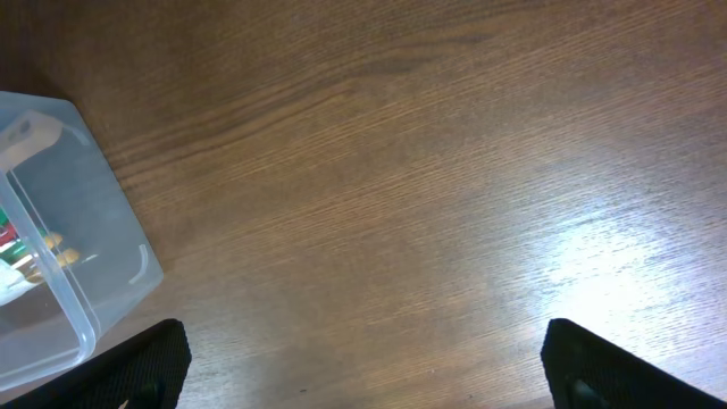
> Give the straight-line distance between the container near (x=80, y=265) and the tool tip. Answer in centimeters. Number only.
22.8
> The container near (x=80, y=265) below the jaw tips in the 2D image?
no
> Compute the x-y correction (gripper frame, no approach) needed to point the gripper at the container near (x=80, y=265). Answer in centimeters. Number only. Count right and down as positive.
(-18.1, 6.3)
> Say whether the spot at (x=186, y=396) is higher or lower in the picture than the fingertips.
lower
